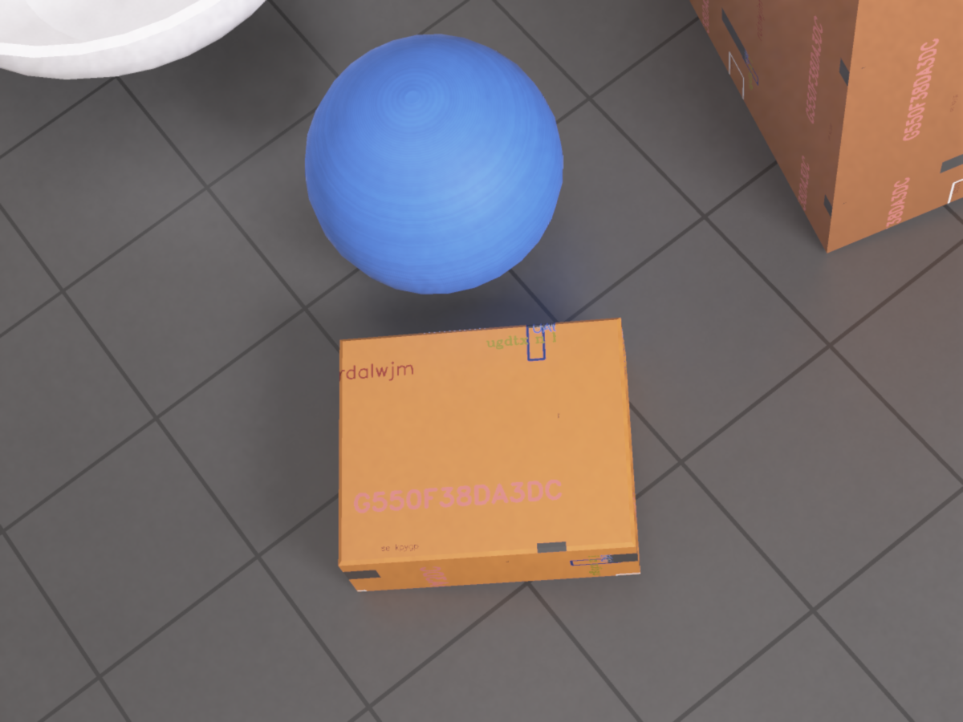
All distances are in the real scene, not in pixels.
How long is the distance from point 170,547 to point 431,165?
10.5cm

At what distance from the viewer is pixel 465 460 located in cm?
35.1

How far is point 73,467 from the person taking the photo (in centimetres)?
38.6

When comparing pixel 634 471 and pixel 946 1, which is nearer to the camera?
pixel 946 1

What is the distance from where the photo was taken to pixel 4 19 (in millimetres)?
426

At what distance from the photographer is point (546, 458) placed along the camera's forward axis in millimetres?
349

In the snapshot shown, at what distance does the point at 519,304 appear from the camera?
0.387 metres

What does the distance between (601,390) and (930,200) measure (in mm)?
90

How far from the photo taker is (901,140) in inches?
13.59

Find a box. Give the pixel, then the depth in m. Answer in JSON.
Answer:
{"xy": [485, 456], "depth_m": 0.350}

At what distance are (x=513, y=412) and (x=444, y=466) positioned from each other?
0.060 feet

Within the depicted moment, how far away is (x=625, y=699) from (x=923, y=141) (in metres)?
0.131

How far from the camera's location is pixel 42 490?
38.5cm

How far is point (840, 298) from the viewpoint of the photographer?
377 millimetres

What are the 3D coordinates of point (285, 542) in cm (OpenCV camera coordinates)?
(-4.3, 4.0, 37.2)

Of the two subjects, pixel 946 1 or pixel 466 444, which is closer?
pixel 946 1

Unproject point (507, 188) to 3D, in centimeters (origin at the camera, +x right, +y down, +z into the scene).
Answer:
(0.5, -3.6, 34.9)

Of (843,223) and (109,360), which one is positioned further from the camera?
(109,360)
